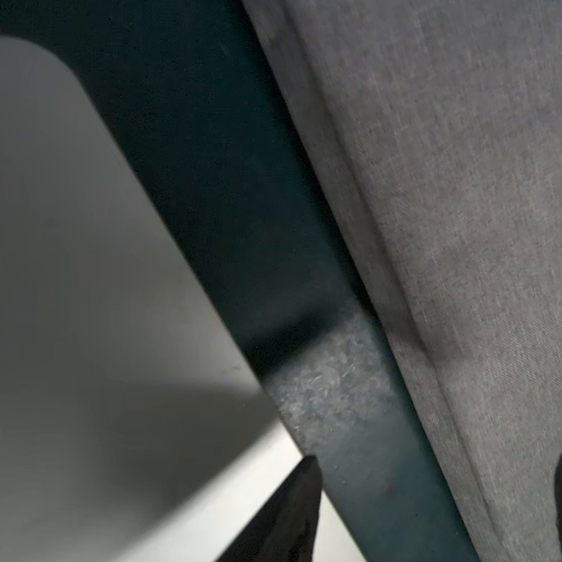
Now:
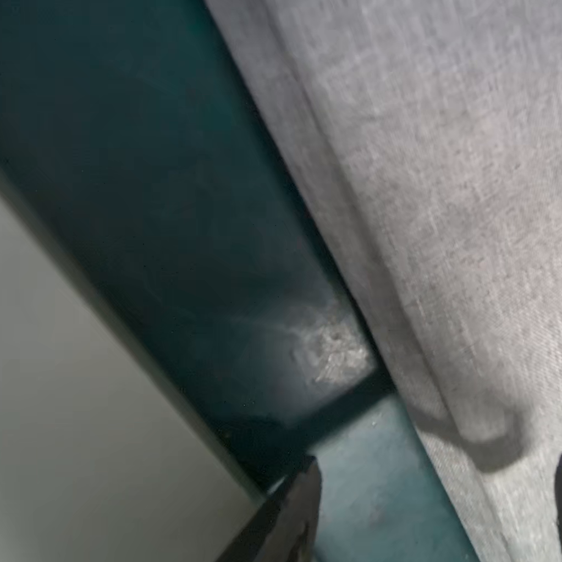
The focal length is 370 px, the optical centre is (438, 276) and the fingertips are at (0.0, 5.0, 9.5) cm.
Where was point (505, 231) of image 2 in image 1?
[481, 264]
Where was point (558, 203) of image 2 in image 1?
[518, 245]
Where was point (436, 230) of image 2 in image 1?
[436, 264]
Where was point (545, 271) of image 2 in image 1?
[511, 292]
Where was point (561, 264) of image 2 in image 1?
[522, 287]
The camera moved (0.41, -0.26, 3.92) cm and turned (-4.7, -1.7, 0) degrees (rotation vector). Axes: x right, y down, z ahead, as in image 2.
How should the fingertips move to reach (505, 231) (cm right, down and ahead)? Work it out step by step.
Match in image 1: (481, 264)
Lens distortion: small, but non-square pixels can throw off triangulation
Estimated depth: about 8.0 cm
Right of the camera = (x - centre x) * depth / focal length = (505 - 438) * 8.0 / 370 = 1.4 cm
Down from the camera = (y - centre y) * depth / focal length = (231 - 276) * 8.0 / 370 = -1.0 cm
From the fingertips = (right, down, depth) - fingertips = (1.4, -1.0, 8.0) - (0.0, 5.0, 9.5) = (1.4, -6.0, -1.5) cm
Between the fingers? no
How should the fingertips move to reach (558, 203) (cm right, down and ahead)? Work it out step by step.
Match in image 1: (518, 245)
Lens distortion: small
With the camera's turn undone = (518, 245) rotated by (4.7, 1.7, 0) degrees = (530, 214)
Shift in x = 530 - 558 = -28 px
Pixels from centre = 530 - 438 = 92 px
Depth = (focal length * move right - pixels from centre * move ahead) / shift = (370 * 0.41 - 92 * 3.92) / (-28) = (151.7 - 360.64) / (-28) = -208.94 / (-28) = 7.5 cm
Right of the camera = (x - centre x) * depth / focal length = (558 - 438) * 7.5 / 370 = 2.4 cm
Down from the camera = (y - centre y) * depth / focal length = (203 - 276) * 7.5 / 370 = -1.5 cm
From the fingertips = (right, down, depth) - fingertips = (2.4, -1.5, 7.5) - (0.0, 5.0, 9.5) = (2.4, -6.5, -2.0) cm
Between the fingers? no
